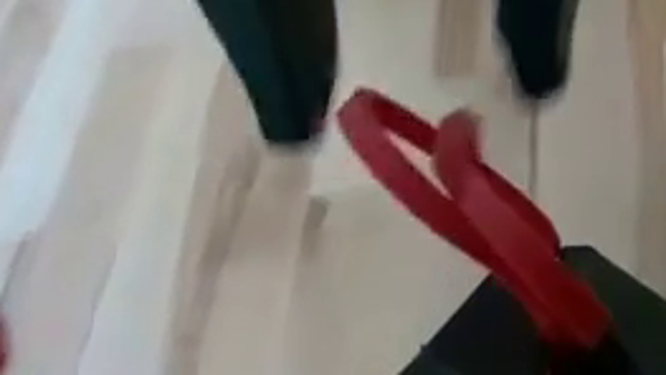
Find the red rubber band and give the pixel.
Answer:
[469, 211]

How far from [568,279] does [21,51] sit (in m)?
0.419

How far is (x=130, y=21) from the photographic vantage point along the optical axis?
419mm

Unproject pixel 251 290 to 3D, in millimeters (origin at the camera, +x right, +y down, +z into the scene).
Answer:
(-27, 36, 302)

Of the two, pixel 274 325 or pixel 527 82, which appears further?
pixel 274 325

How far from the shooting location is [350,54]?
1.089ft

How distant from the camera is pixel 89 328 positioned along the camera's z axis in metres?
0.334

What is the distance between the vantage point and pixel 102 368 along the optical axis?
1.057ft

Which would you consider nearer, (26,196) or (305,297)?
(305,297)

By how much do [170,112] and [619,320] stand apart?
1.020 ft

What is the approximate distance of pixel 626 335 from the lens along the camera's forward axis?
0.075 metres

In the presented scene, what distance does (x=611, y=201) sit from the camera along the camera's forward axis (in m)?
0.244

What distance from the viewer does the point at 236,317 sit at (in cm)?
30.0

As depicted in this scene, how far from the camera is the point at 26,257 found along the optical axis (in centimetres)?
37.4

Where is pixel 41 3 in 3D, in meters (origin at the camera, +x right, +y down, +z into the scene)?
(-0.154, -0.100, 0.469)

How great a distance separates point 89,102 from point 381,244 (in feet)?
0.610

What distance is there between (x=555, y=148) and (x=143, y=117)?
194mm

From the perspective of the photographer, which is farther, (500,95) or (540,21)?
(500,95)
